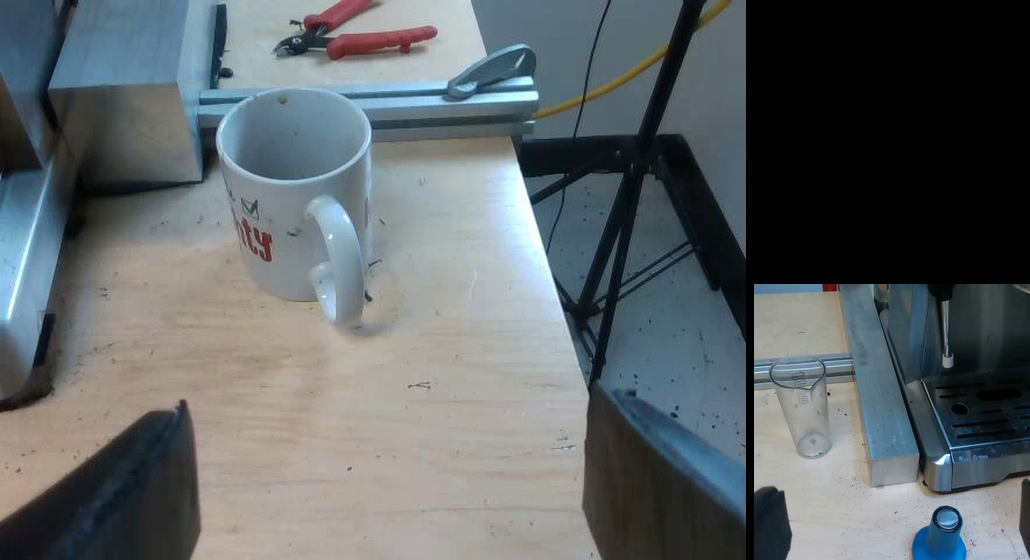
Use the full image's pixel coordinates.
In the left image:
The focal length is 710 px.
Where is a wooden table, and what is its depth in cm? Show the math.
Pixel: (467, 374)
Opposite edges: (51, 349), (571, 349)
Apparent size = 571 - 51 = 520 px
True size: about 30.4 cm
Distance from the camera = focal length * true size / apparent size = 710 * 30.4 / 520 = 41.5 cm
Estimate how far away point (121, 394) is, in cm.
40.1
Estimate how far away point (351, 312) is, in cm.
37.9
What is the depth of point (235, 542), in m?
0.344
